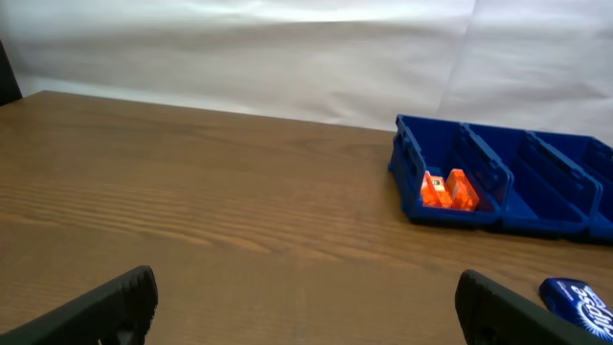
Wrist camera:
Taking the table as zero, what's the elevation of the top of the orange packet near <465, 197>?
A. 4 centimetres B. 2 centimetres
A.
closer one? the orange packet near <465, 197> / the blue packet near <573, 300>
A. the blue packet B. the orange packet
A.
